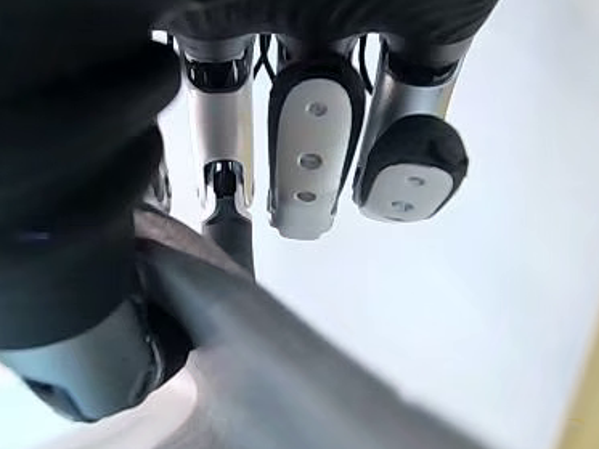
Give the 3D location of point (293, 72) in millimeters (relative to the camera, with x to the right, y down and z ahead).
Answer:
(-1, -28, 89)

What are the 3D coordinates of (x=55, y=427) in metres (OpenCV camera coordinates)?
(-0.074, 0.062, 0.144)

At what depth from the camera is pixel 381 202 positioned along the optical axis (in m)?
0.12

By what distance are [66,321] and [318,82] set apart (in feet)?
0.19

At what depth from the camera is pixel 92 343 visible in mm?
67

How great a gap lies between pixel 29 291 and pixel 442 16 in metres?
0.07

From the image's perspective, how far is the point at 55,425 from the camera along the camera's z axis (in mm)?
144

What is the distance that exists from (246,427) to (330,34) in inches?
2.97

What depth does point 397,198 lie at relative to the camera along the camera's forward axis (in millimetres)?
117

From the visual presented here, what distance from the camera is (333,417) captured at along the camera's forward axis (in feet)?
0.32

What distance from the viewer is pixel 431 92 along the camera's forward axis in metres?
0.10

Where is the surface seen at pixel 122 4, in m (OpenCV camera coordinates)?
(-0.016, -0.020, 0.042)

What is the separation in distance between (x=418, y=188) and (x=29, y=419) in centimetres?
13.1

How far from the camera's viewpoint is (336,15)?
6.9 centimetres

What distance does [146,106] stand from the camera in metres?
0.05

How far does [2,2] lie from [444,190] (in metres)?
0.10

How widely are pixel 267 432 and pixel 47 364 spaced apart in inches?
1.91

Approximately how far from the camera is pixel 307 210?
0.13 meters
